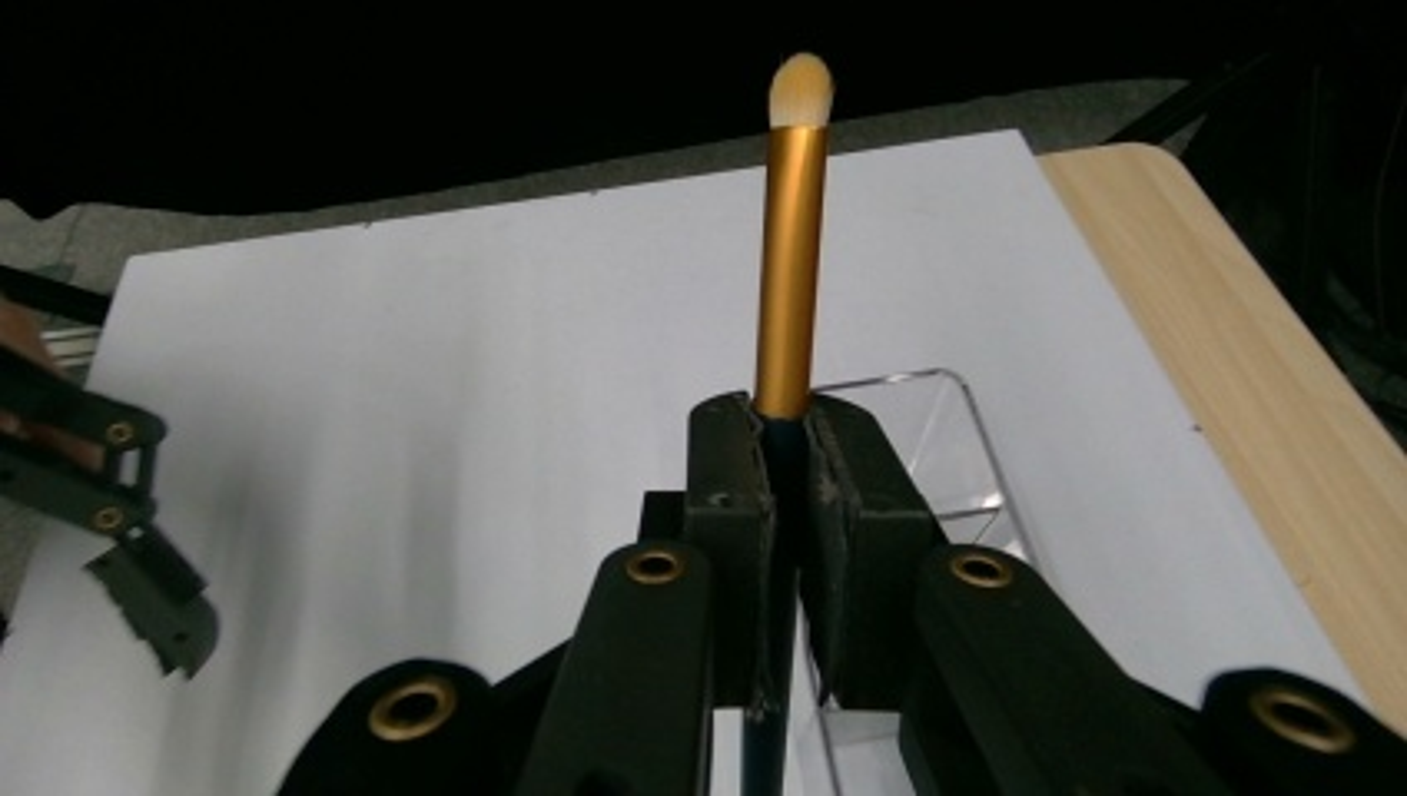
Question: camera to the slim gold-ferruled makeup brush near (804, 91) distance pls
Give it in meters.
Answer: 0.084 m.

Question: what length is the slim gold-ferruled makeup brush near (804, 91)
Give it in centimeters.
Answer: 4.4 cm.

